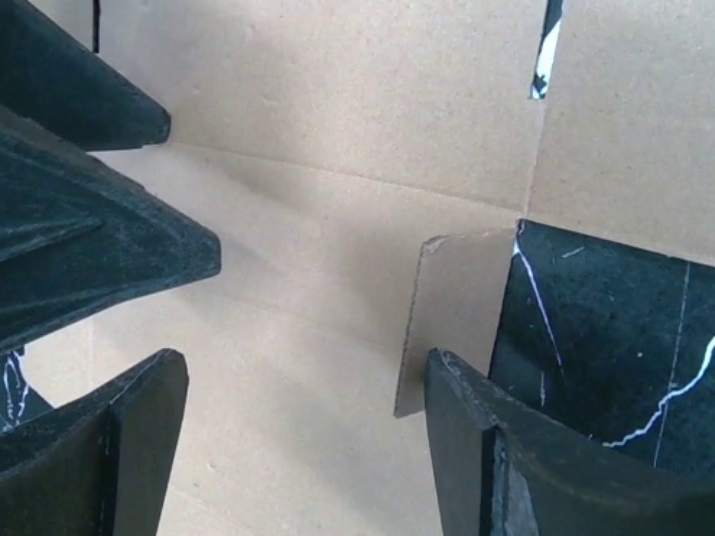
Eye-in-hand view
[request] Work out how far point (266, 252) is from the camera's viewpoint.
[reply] 21.3 cm
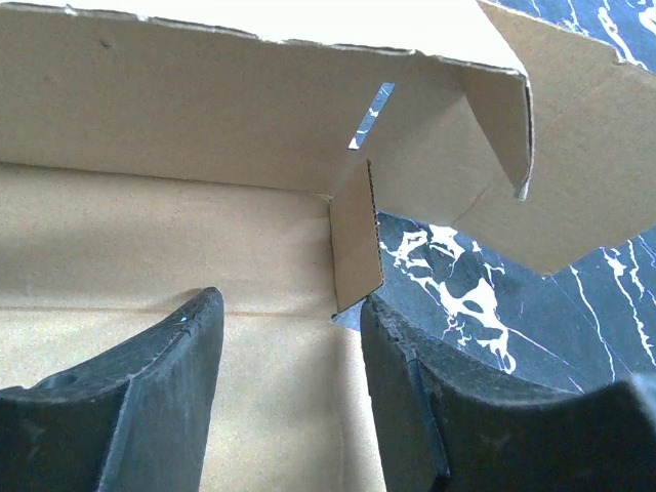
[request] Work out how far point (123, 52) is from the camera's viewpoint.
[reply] 10.7 cm
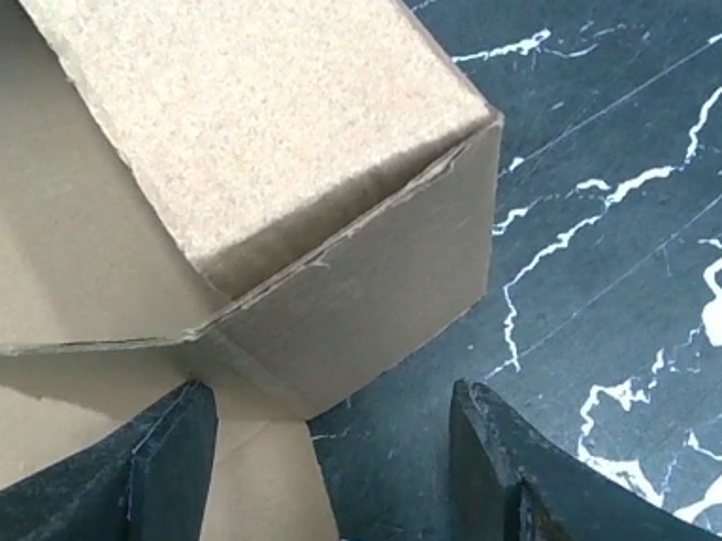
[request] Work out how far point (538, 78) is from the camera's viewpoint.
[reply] 21.8 cm
